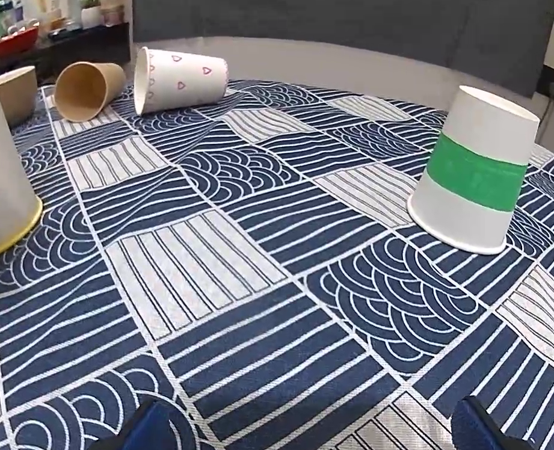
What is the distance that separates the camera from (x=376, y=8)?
0.822 meters

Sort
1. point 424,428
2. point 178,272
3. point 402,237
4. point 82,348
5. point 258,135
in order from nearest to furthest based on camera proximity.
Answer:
point 424,428
point 82,348
point 178,272
point 402,237
point 258,135

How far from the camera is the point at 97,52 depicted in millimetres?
906

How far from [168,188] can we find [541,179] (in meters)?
0.378

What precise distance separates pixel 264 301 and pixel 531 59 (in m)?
1.039

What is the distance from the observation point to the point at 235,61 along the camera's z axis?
3.268 feet

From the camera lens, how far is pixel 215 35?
962 millimetres

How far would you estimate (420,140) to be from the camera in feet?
1.197

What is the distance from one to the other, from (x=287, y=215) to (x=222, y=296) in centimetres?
7.5

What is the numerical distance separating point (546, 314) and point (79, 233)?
0.282 metres

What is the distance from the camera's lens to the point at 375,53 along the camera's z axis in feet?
2.933

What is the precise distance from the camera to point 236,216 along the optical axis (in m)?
0.223

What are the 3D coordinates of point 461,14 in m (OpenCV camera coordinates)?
(0.450, -0.577, 0.768)

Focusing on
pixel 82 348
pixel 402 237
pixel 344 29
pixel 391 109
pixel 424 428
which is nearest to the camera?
pixel 424 428

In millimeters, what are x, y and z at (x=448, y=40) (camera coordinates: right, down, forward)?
(427, -512, 817)

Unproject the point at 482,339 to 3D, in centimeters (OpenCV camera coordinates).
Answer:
(10.1, 5.2, 15.5)

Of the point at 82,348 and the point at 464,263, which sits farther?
the point at 464,263

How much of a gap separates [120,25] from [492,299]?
47.04 inches

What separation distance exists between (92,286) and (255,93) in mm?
331

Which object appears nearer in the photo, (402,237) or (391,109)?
(402,237)

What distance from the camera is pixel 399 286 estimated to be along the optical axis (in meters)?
0.183

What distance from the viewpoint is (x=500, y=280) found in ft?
0.636

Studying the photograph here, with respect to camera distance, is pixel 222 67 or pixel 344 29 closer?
pixel 222 67
